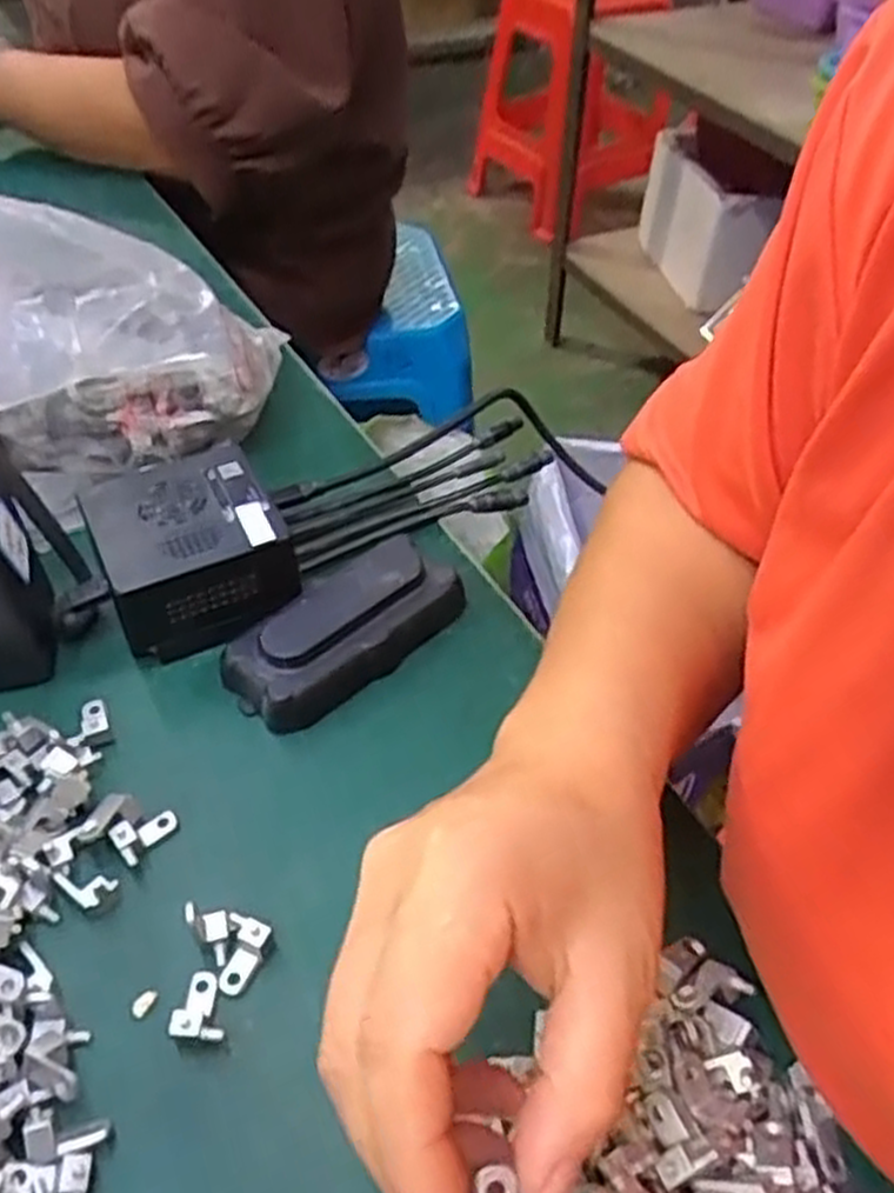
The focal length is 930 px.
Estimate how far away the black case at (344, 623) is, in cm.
40.9
